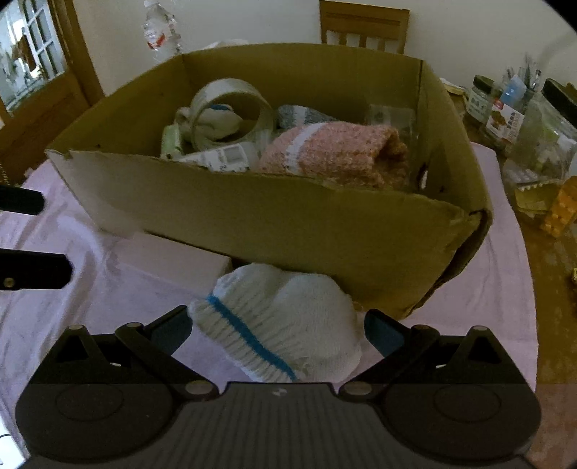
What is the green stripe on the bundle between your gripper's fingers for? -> The stripe is blue, not green; its purpose isn't clear.
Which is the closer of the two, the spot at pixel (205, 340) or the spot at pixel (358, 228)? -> The spot at pixel (358, 228)
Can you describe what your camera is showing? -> Black gripper fingers are around a pale, bunched bundle with a coloured stripe, in front of an open brown box holding several soft-looking items, with jars and a chair behind.
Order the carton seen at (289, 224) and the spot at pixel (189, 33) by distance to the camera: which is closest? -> The carton seen at (289, 224)
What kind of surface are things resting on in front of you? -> They are on a table covered with a pale, slightly wrinkled cloth.
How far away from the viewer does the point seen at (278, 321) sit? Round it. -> 12 cm
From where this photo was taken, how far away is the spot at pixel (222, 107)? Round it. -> 29 cm
